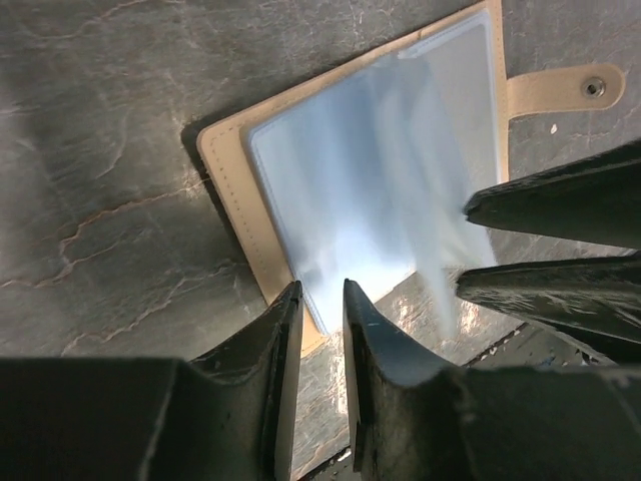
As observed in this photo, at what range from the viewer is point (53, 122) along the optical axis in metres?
0.10

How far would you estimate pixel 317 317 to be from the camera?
0.17 metres

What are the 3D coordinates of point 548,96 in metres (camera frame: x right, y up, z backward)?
(0.116, 0.076, -0.204)

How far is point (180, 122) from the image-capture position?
117mm

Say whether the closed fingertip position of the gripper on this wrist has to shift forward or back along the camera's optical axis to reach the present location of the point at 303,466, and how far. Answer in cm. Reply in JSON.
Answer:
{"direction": "forward", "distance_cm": 5.0}

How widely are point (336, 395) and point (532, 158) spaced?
0.610ft

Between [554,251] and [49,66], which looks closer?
[49,66]

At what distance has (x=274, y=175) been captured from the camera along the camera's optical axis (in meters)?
0.14

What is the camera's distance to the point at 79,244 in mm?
110

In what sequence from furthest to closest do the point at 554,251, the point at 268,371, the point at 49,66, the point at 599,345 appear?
the point at 554,251, the point at 599,345, the point at 49,66, the point at 268,371

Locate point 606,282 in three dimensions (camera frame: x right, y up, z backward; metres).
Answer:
(0.067, -0.010, -0.093)

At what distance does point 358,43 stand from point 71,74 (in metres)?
0.10

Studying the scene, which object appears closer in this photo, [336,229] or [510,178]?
[336,229]

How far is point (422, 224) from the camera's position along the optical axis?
0.623 feet

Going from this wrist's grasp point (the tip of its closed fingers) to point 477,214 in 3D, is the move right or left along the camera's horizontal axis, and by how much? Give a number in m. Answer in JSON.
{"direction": "right", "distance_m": 0.053}

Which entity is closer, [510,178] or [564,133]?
[510,178]

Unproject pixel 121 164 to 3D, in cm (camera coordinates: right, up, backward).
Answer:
(-5.8, 2.2, -11.1)

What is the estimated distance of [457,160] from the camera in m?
0.19

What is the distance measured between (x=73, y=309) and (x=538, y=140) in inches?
10.11

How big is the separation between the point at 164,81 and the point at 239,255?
6.1 centimetres

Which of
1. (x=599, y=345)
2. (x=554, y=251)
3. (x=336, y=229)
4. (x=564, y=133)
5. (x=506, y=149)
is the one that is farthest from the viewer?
(x=554, y=251)

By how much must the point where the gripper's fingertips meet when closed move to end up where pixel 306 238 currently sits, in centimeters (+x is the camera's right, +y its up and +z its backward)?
(-0.5, 2.1, -0.2)

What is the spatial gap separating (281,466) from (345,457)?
158 millimetres

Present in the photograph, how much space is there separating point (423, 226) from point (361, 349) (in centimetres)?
11.6

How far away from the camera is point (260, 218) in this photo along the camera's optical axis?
0.455ft

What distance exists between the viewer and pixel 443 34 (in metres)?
0.17

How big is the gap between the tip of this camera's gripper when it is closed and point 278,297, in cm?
2.5
